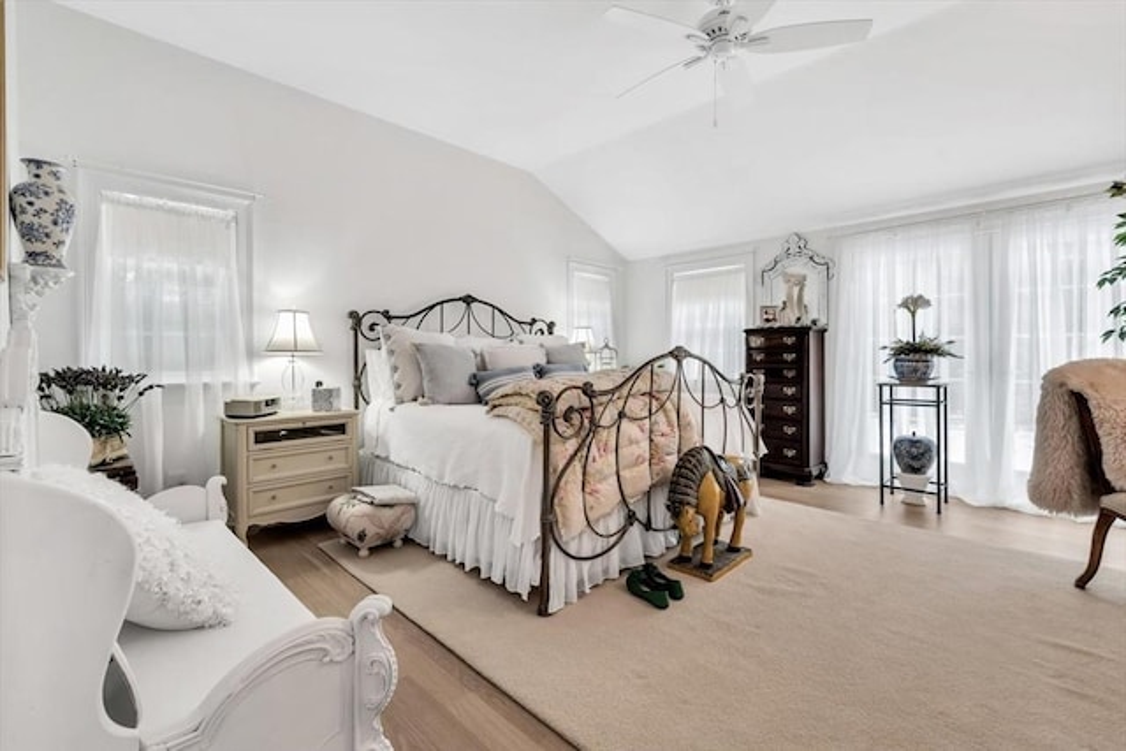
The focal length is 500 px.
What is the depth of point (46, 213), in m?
1.223
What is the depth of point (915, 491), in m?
3.949
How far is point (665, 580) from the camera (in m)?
2.412
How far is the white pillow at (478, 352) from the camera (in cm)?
407.2
